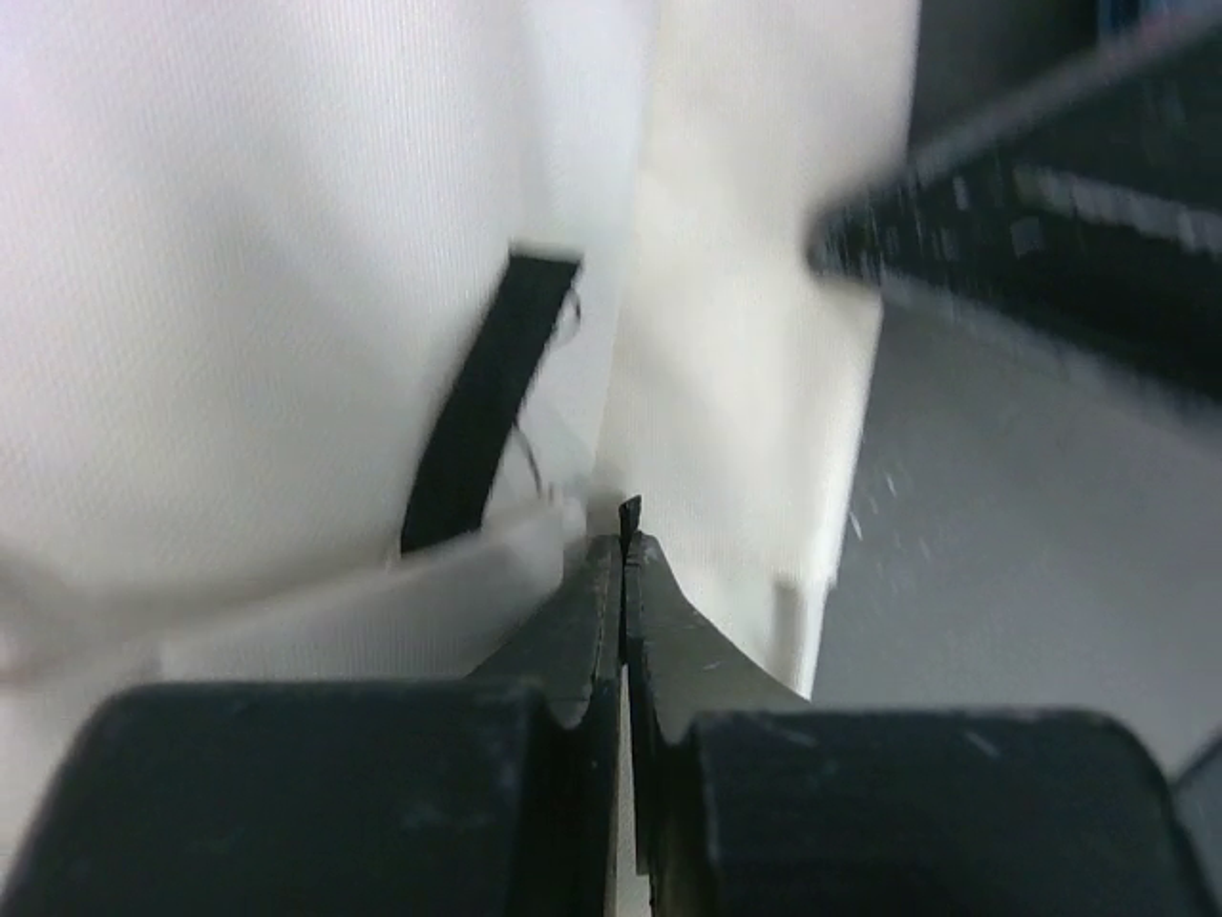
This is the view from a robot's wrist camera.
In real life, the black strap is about two inches long.
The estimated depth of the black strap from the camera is six inches.
